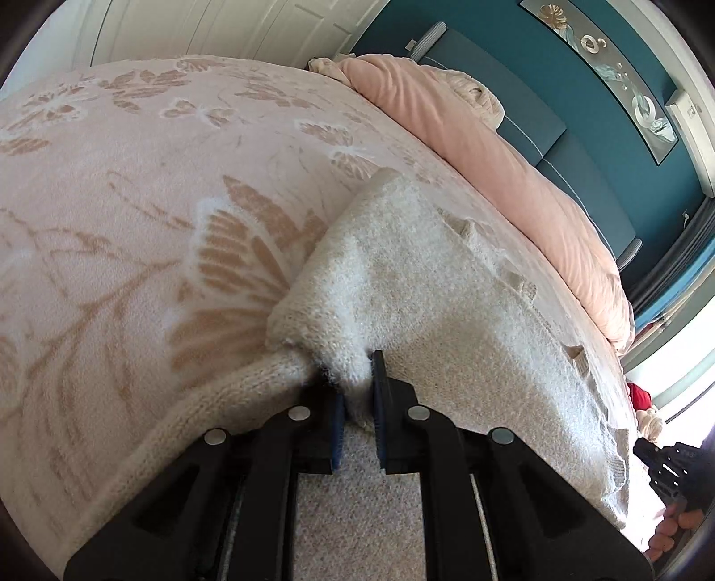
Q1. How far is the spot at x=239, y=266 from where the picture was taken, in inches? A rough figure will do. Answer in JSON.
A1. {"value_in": 4}

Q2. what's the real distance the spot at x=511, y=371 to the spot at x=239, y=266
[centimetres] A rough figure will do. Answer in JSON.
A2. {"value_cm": 16}

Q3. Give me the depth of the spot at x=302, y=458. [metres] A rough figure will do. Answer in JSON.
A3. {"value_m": 0.06}

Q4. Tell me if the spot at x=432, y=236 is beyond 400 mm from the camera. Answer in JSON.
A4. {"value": false}

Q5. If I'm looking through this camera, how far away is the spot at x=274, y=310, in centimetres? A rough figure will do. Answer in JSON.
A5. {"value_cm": 10}

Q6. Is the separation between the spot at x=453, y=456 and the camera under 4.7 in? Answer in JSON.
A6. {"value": true}

